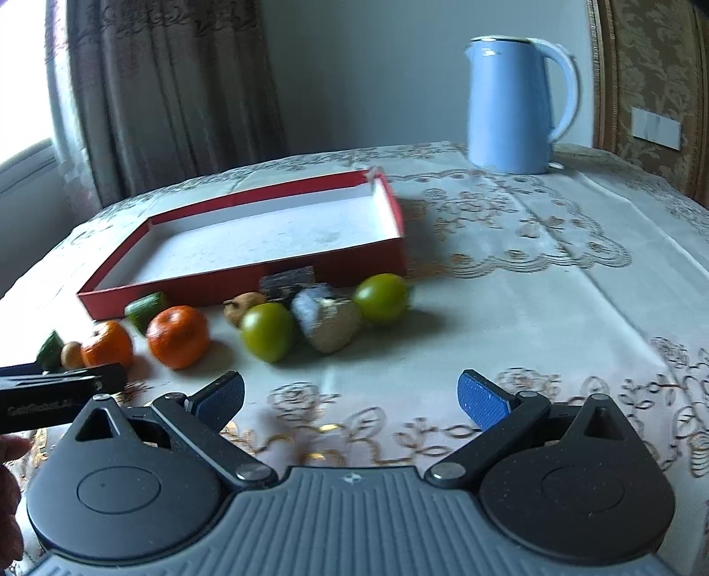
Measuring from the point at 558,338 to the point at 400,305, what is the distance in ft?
0.341

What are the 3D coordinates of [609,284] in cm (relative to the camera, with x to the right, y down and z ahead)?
(21.2, -0.9, 21.2)

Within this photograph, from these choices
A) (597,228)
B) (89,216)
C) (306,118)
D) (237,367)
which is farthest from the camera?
(306,118)

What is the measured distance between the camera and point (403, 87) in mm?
1009

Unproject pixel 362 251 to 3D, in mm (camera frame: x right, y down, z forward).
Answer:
(7, -31, 235)

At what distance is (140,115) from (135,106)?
3.5cm

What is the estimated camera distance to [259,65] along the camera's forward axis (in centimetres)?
110.2

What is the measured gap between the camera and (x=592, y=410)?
68 mm

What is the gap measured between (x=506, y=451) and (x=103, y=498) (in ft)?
0.273

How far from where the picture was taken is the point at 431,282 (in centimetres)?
24.6

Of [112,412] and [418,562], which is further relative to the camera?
[112,412]

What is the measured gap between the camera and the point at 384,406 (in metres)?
0.152

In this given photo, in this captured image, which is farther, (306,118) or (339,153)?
(306,118)

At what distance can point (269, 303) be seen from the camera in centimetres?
19.7

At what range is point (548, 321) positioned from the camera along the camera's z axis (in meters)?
0.191

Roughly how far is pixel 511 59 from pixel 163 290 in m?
0.533

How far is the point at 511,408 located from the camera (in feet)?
0.285

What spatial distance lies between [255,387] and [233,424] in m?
0.032

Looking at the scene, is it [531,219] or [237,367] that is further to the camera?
[531,219]

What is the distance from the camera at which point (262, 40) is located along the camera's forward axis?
1046mm

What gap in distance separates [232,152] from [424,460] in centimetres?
130.1

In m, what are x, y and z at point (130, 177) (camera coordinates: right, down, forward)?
(-0.624, -0.330, 0.741)

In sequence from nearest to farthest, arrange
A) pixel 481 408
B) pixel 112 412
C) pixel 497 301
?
pixel 112 412 < pixel 481 408 < pixel 497 301
